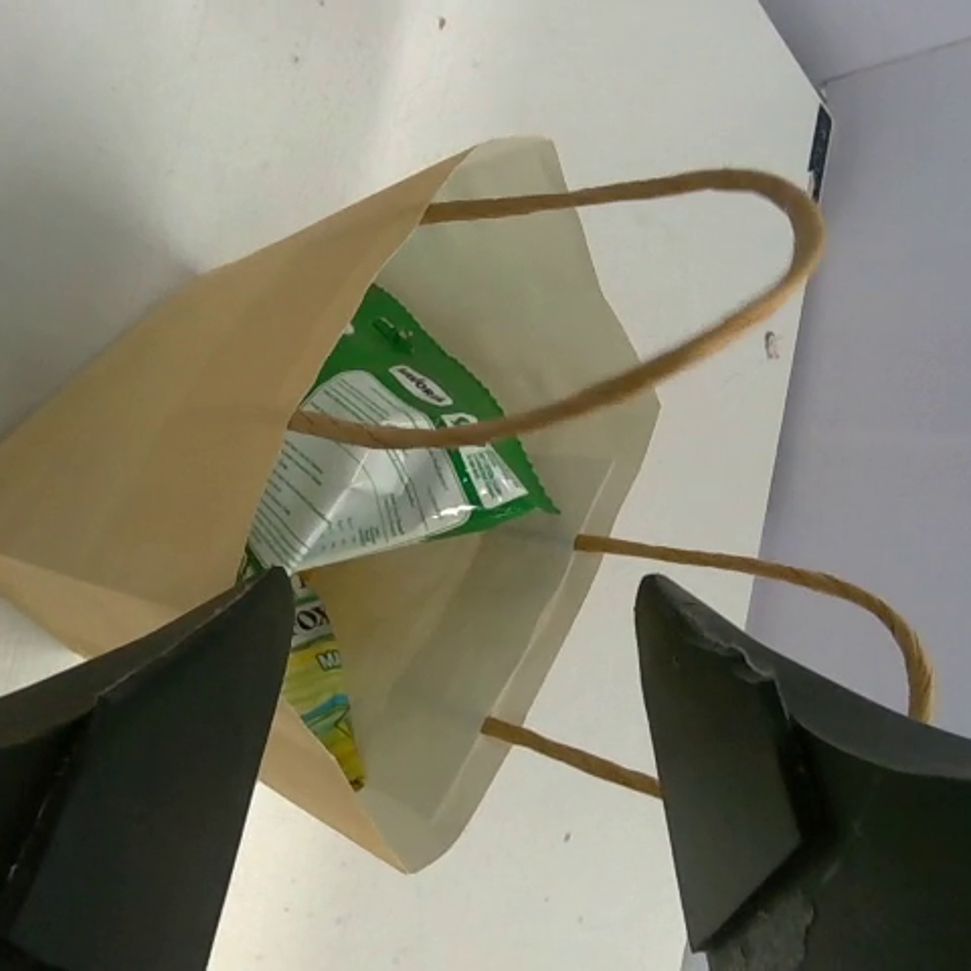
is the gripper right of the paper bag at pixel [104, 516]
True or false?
True
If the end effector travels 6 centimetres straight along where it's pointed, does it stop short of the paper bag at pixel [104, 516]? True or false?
False
